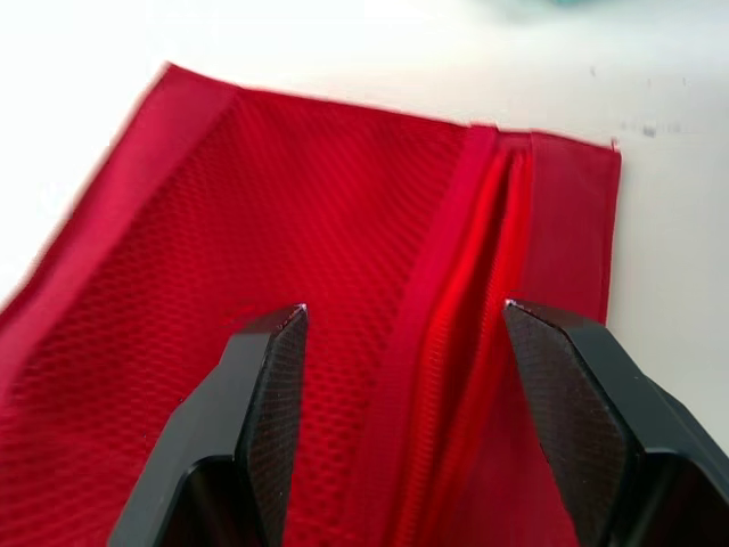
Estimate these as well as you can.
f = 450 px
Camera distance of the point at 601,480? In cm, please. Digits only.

6.5

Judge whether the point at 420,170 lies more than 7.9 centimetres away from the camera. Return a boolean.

true

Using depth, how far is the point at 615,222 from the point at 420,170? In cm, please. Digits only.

6.3

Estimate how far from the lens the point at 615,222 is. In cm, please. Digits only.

13.6

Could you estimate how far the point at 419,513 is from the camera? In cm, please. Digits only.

9.7

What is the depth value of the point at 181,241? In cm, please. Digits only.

15.3

